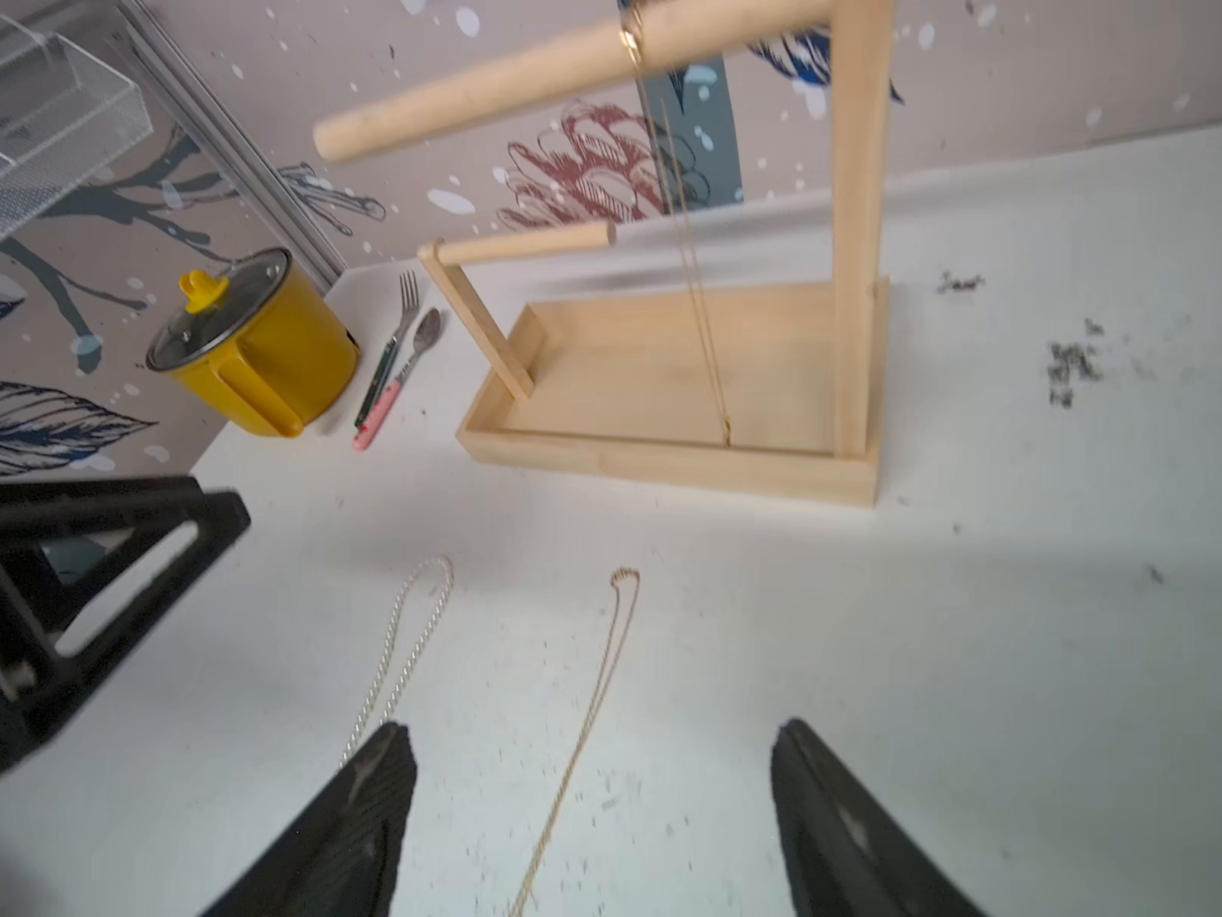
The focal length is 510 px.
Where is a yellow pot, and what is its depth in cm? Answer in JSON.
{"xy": [257, 348], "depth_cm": 49.9}
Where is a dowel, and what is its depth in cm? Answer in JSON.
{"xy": [690, 30], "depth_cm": 16.0}
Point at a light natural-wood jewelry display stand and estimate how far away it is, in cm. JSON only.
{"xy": [593, 399], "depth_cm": 43.9}
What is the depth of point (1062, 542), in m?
0.260
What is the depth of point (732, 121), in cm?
50.0
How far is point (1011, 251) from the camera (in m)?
0.370
